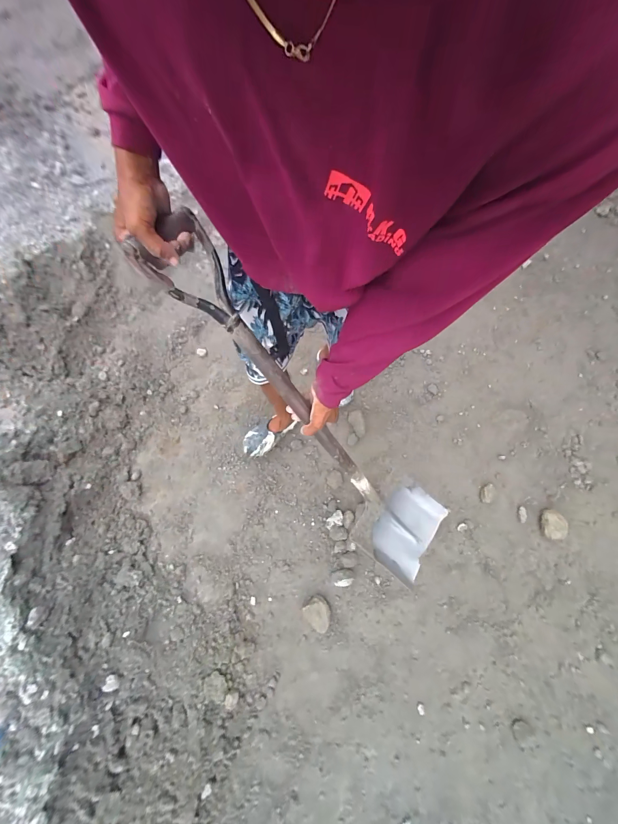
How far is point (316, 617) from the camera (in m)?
1.048
